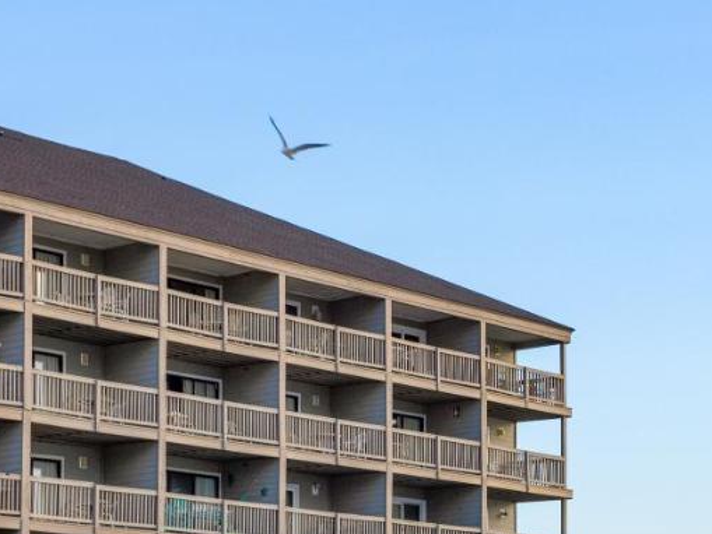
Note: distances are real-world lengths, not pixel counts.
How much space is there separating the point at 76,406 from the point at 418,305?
36.0ft

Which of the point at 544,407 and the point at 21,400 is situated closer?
the point at 21,400

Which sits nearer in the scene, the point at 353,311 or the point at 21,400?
the point at 21,400

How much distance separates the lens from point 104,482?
44.9 metres

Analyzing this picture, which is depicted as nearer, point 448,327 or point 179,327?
point 179,327

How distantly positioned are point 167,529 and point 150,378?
3.17m

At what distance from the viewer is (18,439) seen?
4144 centimetres

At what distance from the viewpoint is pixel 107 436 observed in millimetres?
43523

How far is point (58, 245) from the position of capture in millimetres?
44360

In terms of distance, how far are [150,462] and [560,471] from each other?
1325 centimetres

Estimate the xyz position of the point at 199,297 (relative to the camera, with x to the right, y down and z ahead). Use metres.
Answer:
(-3.42, 0.66, 46.50)

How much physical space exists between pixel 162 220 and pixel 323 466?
7.10 m

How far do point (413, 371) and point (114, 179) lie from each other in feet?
27.5

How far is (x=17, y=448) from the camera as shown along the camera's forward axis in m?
41.5

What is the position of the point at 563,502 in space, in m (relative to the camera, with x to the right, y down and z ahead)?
(5.31, 6.06, 53.68)

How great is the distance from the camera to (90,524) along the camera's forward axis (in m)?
42.2

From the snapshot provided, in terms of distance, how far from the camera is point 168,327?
1750 inches

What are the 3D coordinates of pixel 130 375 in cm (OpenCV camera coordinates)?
(-473, 229, 4471)

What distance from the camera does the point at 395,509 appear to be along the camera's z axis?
170 feet

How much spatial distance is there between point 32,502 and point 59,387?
7.98ft

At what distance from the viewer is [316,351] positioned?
4778 cm
